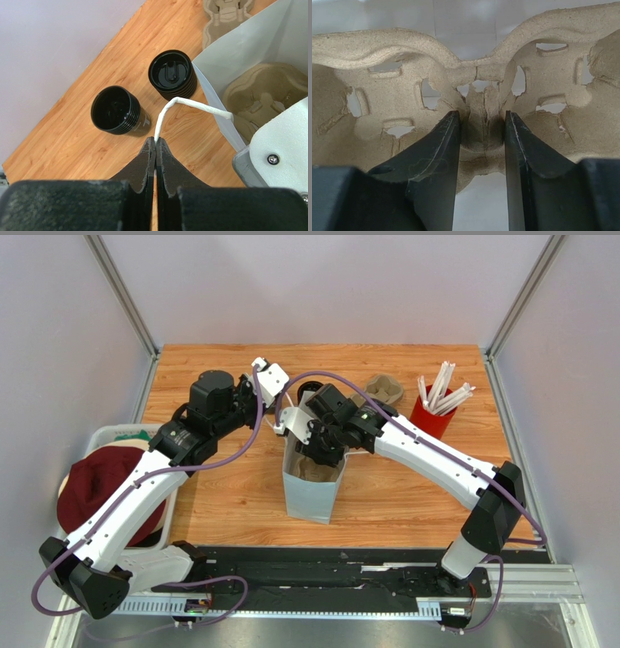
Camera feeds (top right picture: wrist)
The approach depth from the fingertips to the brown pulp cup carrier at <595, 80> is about 1.3 inches.
